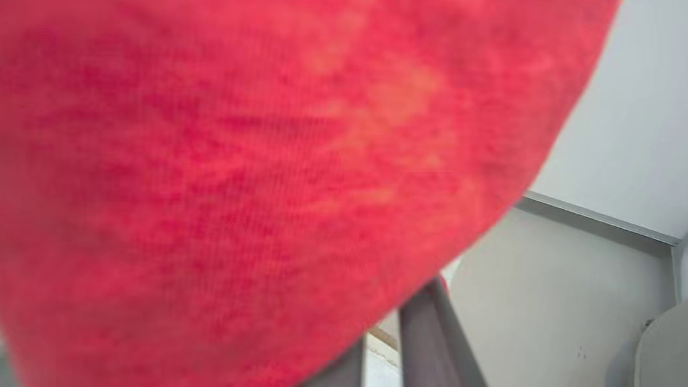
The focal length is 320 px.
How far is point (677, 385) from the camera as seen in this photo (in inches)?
11.49

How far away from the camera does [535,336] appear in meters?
0.53

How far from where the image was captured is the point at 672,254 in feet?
1.76

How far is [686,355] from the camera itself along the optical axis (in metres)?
0.30

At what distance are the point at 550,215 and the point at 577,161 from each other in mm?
191

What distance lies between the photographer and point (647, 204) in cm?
53.1

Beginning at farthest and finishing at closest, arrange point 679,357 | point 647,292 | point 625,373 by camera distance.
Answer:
point 647,292 → point 625,373 → point 679,357

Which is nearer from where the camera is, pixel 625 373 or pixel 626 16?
pixel 626 16

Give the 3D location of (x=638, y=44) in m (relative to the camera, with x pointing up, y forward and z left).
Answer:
(0.213, 0.408, -0.419)

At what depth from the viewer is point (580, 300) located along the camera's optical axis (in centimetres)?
56.1

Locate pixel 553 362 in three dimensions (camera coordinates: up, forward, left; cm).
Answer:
(-28.8, 49.7, -35.6)

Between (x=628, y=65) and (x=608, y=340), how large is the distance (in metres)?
0.46

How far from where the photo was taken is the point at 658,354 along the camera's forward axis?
343 millimetres

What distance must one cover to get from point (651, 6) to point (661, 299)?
521 mm

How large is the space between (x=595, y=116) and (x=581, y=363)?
1.380 feet

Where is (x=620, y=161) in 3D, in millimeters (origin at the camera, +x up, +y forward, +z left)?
(58, 514, -488)

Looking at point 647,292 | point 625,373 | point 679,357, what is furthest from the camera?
point 647,292

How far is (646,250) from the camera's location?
60.8 centimetres

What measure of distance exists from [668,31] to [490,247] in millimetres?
460

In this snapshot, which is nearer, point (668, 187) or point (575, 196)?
point (668, 187)

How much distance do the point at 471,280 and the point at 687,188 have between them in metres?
0.40

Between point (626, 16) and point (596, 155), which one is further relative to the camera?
point (596, 155)

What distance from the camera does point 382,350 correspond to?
16.73 inches
